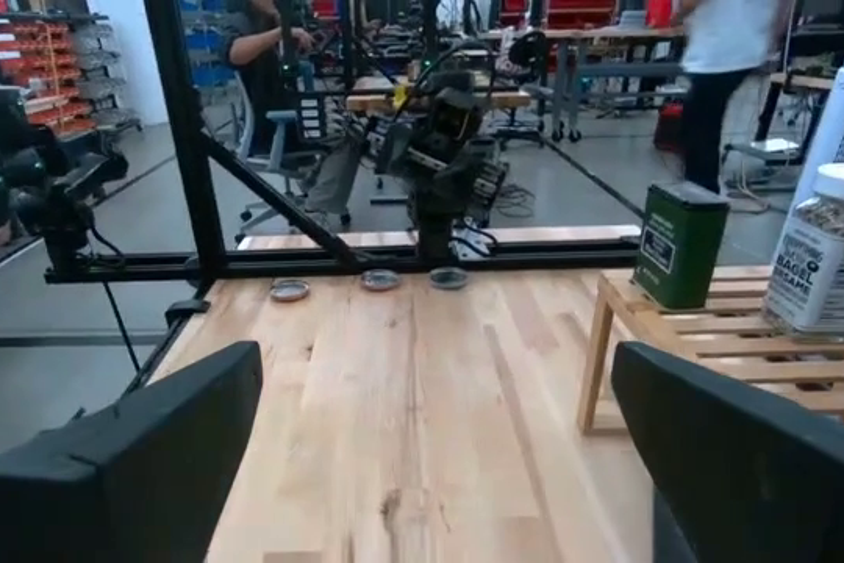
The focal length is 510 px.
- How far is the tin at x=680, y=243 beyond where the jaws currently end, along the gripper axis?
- ~24 cm
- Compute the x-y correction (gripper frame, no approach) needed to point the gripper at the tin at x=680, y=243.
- right 19 cm, down 4 cm
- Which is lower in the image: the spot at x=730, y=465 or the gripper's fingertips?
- the spot at x=730, y=465
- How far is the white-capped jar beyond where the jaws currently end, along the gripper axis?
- ~18 cm
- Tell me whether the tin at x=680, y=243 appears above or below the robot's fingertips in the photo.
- above
